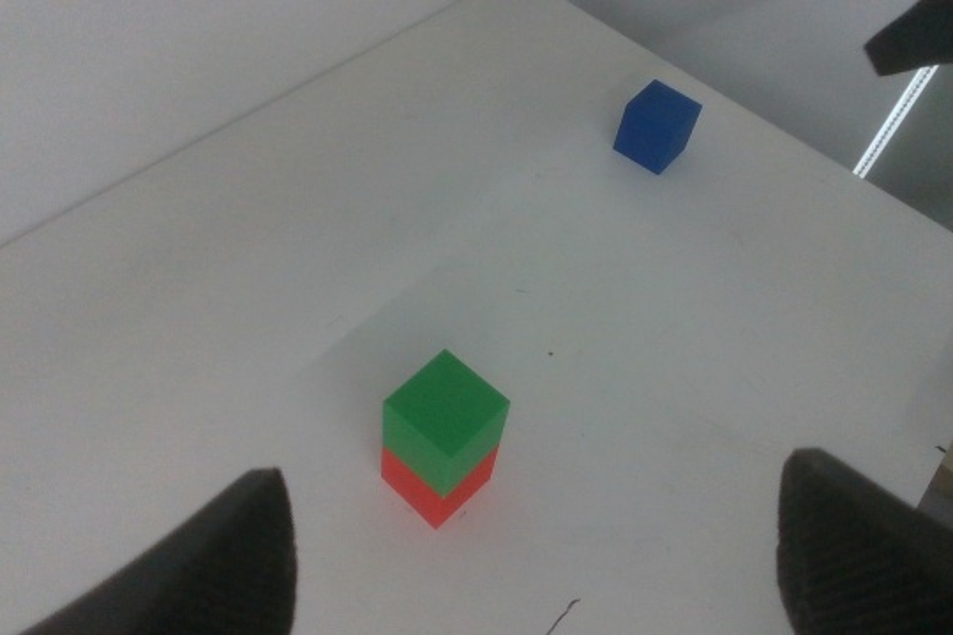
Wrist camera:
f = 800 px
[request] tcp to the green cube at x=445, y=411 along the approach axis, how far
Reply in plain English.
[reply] Approx. 27.3 centimetres.
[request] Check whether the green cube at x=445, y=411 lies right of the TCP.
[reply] no
